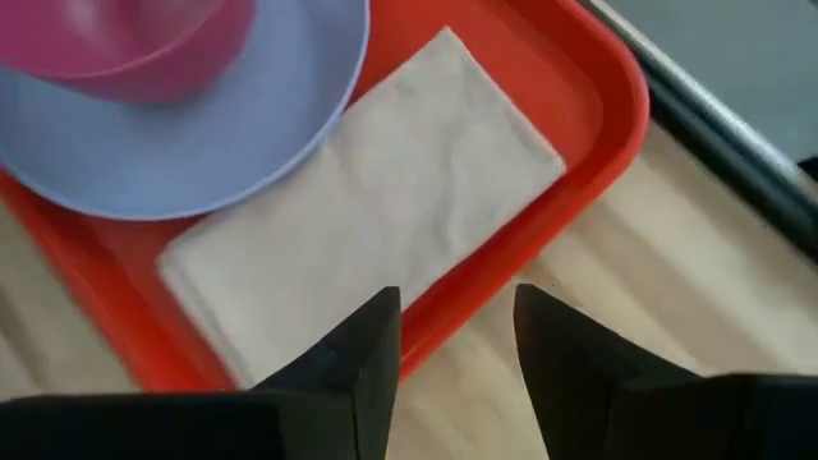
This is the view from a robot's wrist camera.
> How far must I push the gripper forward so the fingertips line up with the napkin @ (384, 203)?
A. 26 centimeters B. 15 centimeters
B
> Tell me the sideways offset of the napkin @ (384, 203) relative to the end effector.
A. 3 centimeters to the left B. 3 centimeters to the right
A
